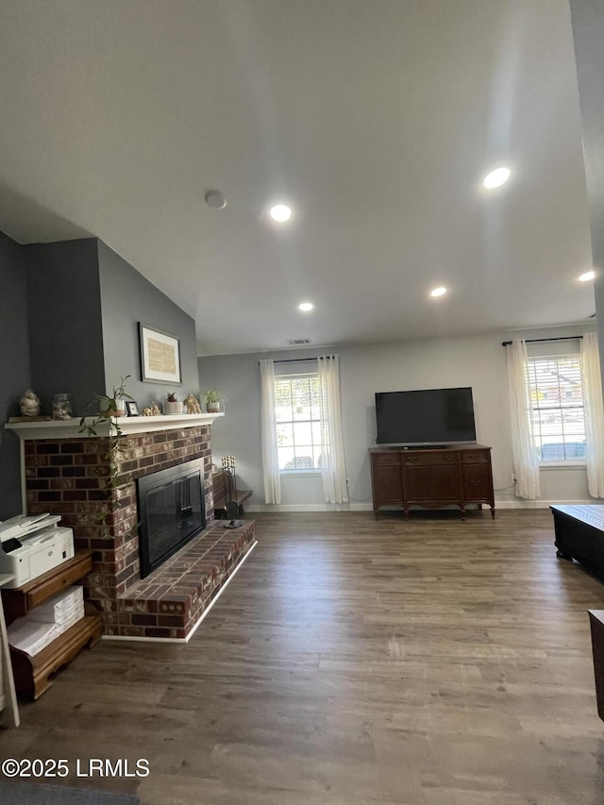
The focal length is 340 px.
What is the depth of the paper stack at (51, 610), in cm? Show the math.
Endpoints: (26, 619), (82, 587)
True size ≈ 39.1 cm
Size in the image = √((82 − 26)² + (619 − 587)²) = 64 px
Depth = focal length × true size ÷ size in the image = 340 × 39.1 ÷ 64 = 207.7 cm
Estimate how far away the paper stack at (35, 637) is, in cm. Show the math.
Endpoints: (7, 636), (57, 636)
True size ≈ 28.2 cm
Size in the image = 57 − 7 = 50 px
Depth = focal length × true size ÷ size in the image = 340 × 28.2 ÷ 50 = 191.8 cm
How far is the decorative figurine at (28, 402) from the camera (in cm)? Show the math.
Endpoints: (29, 390), (29, 417)
True size ≈ 17.9 cm
Size in the image = 417 − 390 = 27 px
Depth = focal length × true size ÷ size in the image = 340 × 17.9 ÷ 27 = 225.4 cm
